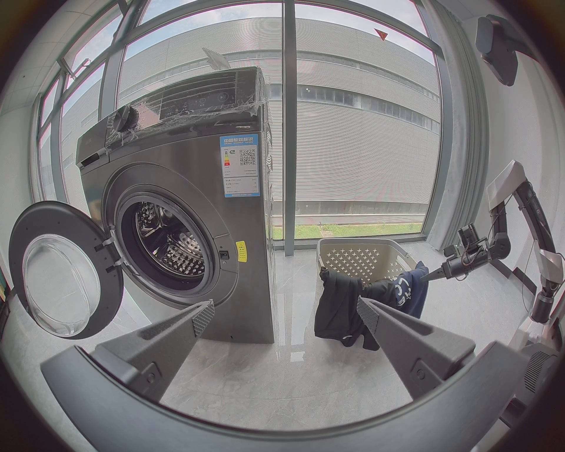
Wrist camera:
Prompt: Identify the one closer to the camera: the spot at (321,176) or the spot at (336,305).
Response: The spot at (336,305).

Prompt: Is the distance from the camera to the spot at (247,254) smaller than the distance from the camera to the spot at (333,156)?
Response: Yes.

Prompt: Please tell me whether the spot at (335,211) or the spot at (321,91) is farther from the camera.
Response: The spot at (335,211).

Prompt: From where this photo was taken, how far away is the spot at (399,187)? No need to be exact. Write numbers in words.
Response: One thousand ninety-eight millimetres.

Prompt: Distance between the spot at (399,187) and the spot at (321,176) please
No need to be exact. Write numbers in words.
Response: Seven hundred thirty-seven millimetres.

